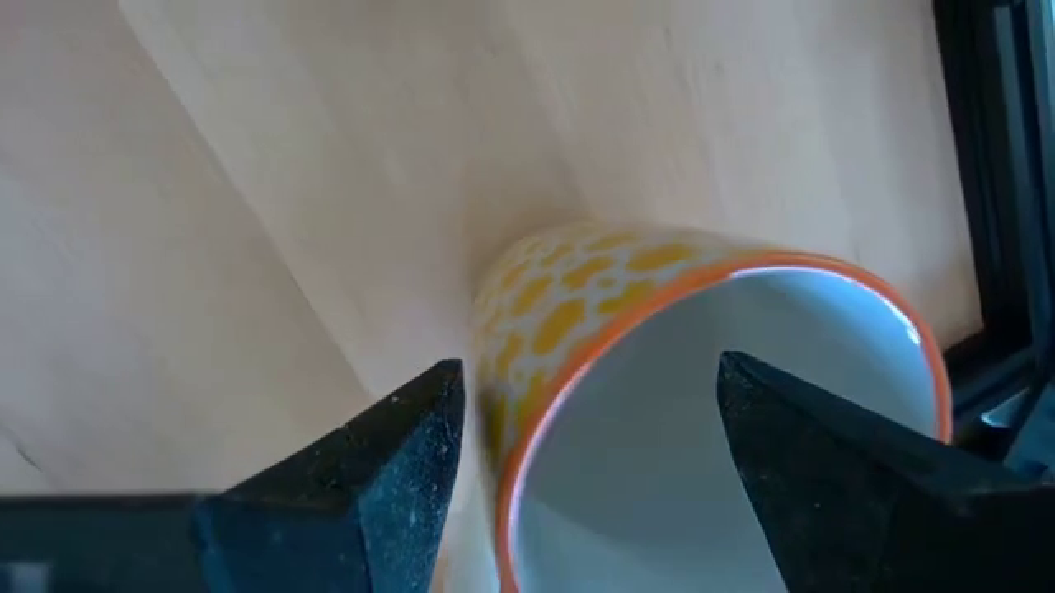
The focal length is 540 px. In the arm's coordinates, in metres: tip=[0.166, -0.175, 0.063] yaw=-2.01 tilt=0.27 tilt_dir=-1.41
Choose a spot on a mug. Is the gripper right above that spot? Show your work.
Mug: pixel (614, 307)
Going straight down, the gripper lands at: (507, 306)
Gap right in the image ≈ -0.003 m
Gap up in the image ≈ 0.022 m
Image right, in the arm's axes = (cos(yaw), sin(yaw)) = (cos(-2.01), sin(-2.01)) = (-0.425, -0.905)
Image up, in the arm's axes = (-sin(yaw), cos(yaw)) = (0.905, -0.425)
Move = gap right × image right + gap up × image up = -0.003 × (-0.425, -0.905) + 0.022 × (0.905, -0.425) = (0.021, -0.007) m
New position = tip + move = (0.166, -0.175) + (0.021, -0.007) = (0.187, -0.182) m
Length of the move = √(0.021² + (-0.007)²) = 0.022 m
Lined up (within 0.02 m)? 0.022 ≥ 0.02, so no
